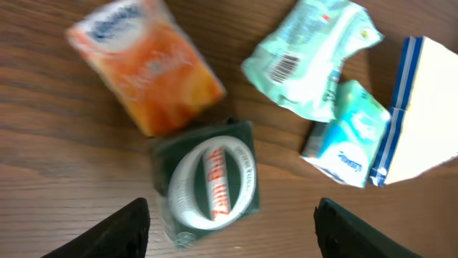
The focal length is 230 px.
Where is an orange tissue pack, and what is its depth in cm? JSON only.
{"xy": [129, 39], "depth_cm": 11.9}
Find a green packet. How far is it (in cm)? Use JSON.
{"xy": [204, 161], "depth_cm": 13.6}
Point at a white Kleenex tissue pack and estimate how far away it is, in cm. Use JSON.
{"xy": [418, 145], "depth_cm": 19.9}
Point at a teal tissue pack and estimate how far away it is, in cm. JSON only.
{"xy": [340, 149], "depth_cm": 17.6}
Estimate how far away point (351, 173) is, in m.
0.180
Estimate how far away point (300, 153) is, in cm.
19.8
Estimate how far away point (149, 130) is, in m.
0.130
